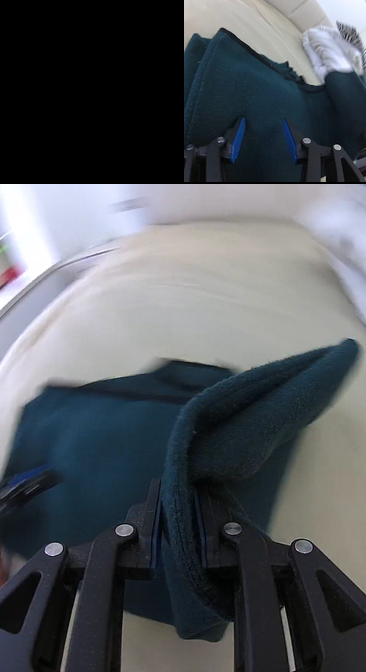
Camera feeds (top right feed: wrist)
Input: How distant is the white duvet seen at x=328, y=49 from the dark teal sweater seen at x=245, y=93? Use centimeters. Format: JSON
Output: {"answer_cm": 65.3}
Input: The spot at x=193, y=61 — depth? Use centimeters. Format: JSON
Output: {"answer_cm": 8.9}
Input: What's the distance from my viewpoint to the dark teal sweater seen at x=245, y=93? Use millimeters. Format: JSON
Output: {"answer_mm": 127}
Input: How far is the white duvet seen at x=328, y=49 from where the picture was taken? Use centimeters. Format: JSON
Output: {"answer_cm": 59.1}
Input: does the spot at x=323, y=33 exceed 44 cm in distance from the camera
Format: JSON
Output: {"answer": true}
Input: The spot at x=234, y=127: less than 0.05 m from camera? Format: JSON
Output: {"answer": false}
